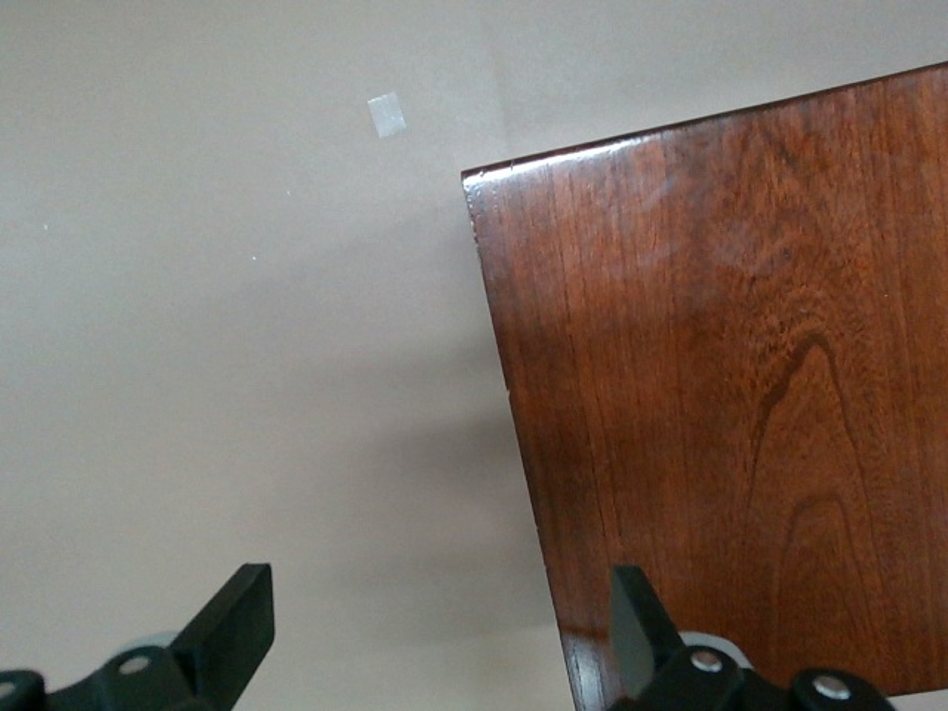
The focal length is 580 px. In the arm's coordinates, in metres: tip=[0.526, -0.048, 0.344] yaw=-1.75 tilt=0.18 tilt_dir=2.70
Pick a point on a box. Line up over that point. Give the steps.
Box: at (741, 402)
Spot straight below the gripper: (485, 327)
Gap right in the image: about 0.140 m
Gap up in the image: about 0.003 m
Image right, in the arm's axes = (cos(yaw), sin(yaw)) = (cos(-1.75), sin(-1.75)) = (-0.178, -0.984)
Image up, in the arm's axes = (-sin(yaw), cos(yaw)) = (0.984, -0.178)
Move = gap right * image right + gap up * image up = 0.140 * (-0.178, -0.984) + 0.003 * (0.984, -0.178) = (-0.022, -0.138) m
Goal = tip + move = (0.526, -0.048) + (-0.022, -0.138) = (0.504, -0.186) m
Length of the move = sqrt((-0.022)^2 + (-0.138)^2) = 0.140 m
Lined up before the move (within 0.02 m)? 0.140 >= 0.02, so no
